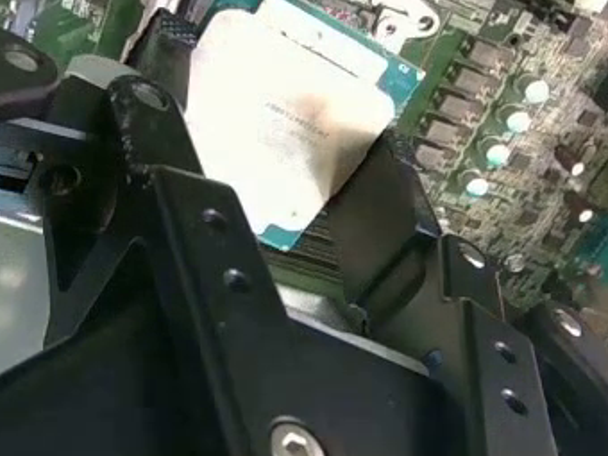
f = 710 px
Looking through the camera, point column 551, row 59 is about 252 millimeters away.
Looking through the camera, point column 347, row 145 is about 152 millimeters away.
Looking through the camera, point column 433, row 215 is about 139 millimeters away.
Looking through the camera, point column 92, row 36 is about 228 millimeters away.
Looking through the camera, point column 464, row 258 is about 128 millimeters away.
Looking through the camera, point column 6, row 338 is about 272 millimeters away.
